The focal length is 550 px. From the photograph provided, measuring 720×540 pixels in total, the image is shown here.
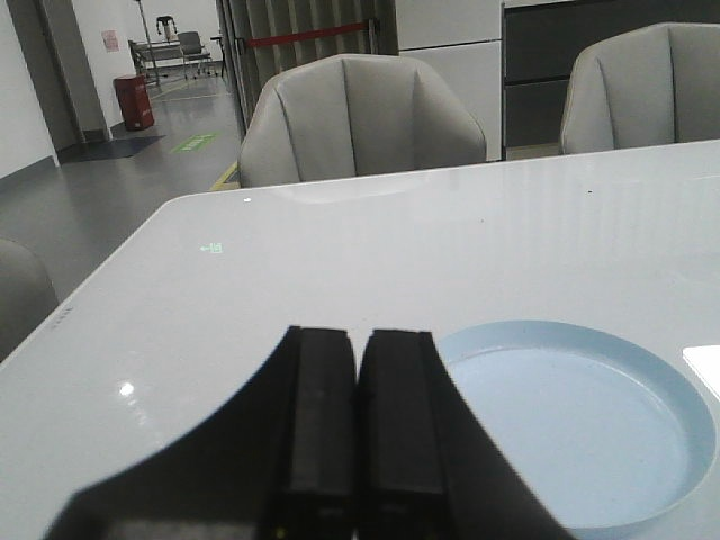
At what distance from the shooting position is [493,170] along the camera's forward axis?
845 millimetres

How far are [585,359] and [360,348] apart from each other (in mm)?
171

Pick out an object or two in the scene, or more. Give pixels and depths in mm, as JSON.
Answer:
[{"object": "plate", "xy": [574, 422], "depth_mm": 351}]

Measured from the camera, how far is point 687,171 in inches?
29.08

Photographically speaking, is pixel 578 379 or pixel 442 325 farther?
pixel 442 325

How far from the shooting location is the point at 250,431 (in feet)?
0.258

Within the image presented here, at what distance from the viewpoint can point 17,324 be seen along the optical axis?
68.5cm

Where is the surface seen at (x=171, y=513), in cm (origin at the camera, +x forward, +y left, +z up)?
(6.1, 2.1, -2.9)

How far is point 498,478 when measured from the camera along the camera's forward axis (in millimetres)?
73

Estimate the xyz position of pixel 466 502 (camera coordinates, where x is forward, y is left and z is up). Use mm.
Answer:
(68, -13, -32)

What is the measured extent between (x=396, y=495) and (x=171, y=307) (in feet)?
1.728

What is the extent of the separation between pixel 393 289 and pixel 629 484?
275 millimetres

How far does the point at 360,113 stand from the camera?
1138 millimetres

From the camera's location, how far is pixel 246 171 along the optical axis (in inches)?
40.65

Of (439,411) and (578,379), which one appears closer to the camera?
(439,411)

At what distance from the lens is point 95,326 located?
54.3 cm

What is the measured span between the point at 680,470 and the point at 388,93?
921 mm

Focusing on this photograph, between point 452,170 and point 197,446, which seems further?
point 452,170
